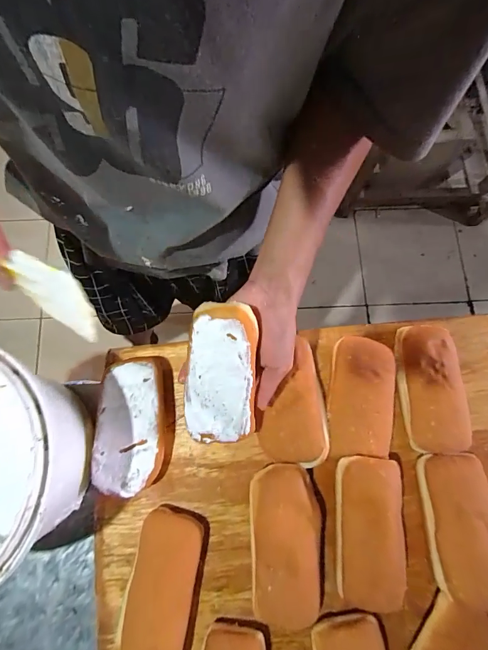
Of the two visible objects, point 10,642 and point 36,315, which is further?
point 36,315

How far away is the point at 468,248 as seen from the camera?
4.794ft

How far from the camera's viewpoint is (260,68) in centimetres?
22.5

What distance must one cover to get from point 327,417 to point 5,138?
1.392 feet

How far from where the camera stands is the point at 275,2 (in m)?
0.186

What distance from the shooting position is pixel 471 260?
1.457 meters

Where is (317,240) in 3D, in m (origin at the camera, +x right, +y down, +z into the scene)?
(0.074, -0.085, 0.372)

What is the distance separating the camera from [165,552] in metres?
0.392

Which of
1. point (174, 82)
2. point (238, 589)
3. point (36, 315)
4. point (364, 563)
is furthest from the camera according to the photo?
point (36, 315)

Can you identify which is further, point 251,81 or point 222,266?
point 222,266

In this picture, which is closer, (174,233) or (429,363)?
(174,233)

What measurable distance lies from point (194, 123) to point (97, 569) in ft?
1.529

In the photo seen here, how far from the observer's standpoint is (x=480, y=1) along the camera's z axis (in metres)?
0.206

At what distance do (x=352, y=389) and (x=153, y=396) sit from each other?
230 millimetres

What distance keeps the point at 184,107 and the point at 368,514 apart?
40.3 centimetres

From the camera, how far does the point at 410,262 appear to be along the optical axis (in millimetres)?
1439

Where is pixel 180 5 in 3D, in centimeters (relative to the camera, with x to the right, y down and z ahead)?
(-3.0, -15.3, 17.7)

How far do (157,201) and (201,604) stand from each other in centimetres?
43.2

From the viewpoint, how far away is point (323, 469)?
0.432 meters

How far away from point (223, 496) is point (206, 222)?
31.3 cm

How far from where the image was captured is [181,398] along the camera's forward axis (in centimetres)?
46.3

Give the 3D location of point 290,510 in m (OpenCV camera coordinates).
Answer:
(0.049, 0.197, 0.392)

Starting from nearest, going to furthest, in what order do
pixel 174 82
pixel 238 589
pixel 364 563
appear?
pixel 174 82, pixel 364 563, pixel 238 589
